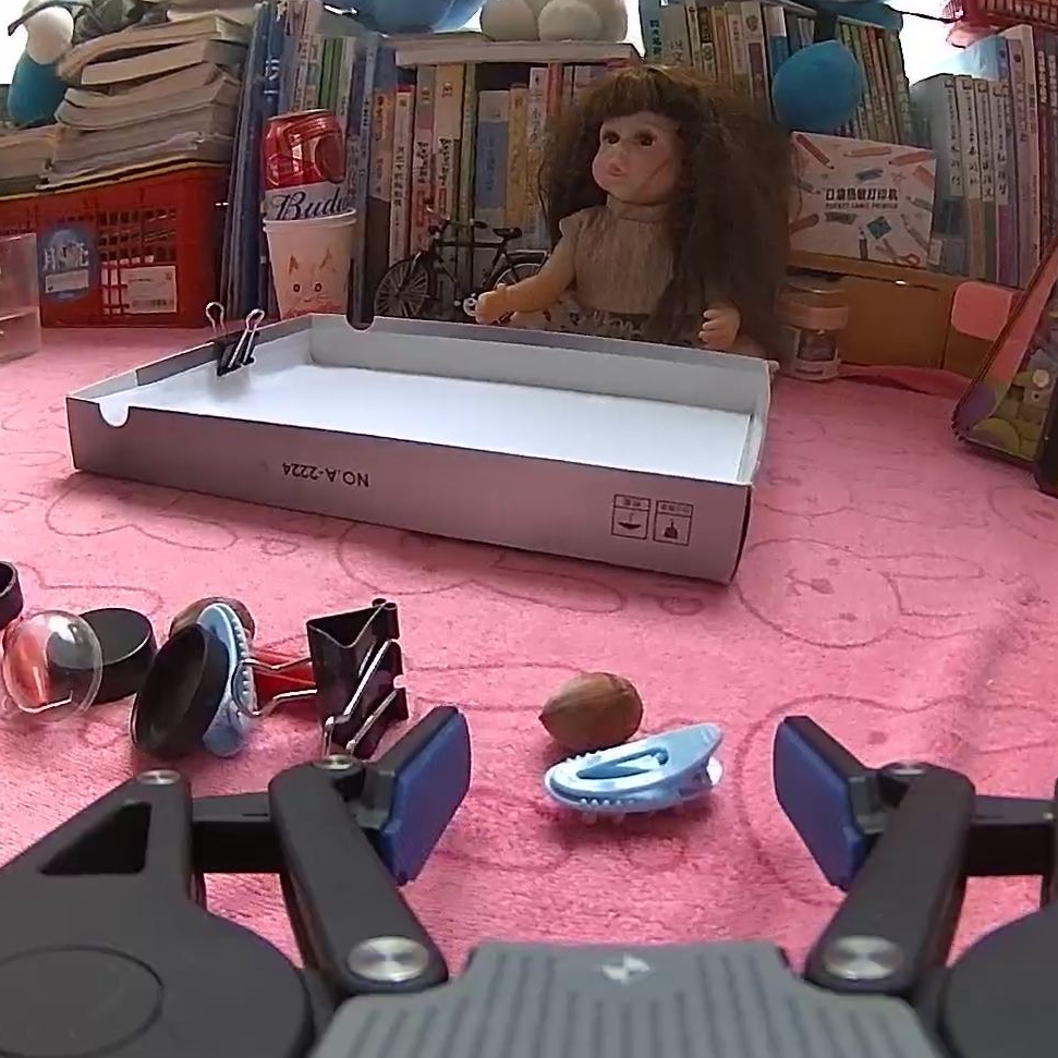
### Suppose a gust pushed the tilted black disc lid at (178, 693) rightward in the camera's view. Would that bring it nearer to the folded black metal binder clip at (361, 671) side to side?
yes

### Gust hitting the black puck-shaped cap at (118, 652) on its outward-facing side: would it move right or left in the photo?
right

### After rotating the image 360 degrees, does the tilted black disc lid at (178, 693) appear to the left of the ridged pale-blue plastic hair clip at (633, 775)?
yes

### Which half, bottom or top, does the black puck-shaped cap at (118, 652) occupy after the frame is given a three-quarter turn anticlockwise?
top

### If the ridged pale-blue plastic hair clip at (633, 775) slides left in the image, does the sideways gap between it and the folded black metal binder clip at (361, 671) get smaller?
yes

